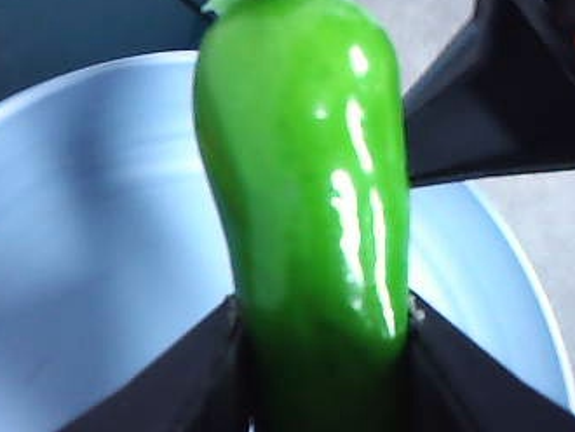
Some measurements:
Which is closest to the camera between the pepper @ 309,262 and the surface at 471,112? The pepper @ 309,262
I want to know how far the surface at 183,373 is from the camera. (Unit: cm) 10.2 cm
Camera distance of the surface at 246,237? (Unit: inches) 4.4 in
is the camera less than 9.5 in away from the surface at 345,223 Yep
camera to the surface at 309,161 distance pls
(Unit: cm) 10.6 cm
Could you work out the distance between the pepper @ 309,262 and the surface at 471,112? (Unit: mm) 133 mm
